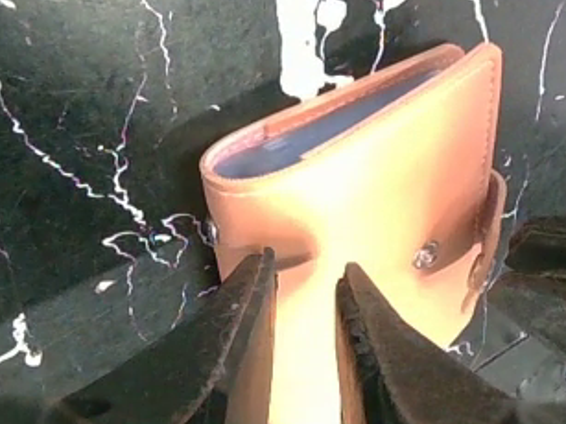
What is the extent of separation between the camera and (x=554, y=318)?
159mm

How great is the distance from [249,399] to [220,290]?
0.024 metres

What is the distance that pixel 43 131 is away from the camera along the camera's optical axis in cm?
12.4

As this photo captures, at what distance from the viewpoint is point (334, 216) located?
0.152 meters

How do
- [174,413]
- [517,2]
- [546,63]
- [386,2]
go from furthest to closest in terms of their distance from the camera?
[546,63]
[517,2]
[386,2]
[174,413]

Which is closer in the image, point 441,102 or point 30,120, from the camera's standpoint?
point 30,120

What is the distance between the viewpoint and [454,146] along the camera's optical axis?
16.7cm

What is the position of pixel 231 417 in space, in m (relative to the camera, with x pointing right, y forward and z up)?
(-0.006, 0.082, -0.023)

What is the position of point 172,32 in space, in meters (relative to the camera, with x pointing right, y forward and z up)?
(-0.020, 0.128, 0.032)

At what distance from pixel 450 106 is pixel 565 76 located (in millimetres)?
79

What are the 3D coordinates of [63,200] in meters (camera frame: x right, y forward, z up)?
(-0.040, 0.135, 0.002)

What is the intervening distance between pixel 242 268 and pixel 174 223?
0.026 metres

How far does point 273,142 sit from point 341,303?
1.74 inches

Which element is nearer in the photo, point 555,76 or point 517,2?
point 517,2

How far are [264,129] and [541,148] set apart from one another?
12.1 cm

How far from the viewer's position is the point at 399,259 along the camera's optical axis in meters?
0.176

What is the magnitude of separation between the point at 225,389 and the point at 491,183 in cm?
12.8

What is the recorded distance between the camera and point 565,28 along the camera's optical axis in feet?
0.662

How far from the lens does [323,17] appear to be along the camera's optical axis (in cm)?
14.6

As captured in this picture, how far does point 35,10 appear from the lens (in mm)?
111

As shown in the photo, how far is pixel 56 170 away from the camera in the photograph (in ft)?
0.428

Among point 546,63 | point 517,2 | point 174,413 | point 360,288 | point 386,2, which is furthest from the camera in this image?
point 546,63
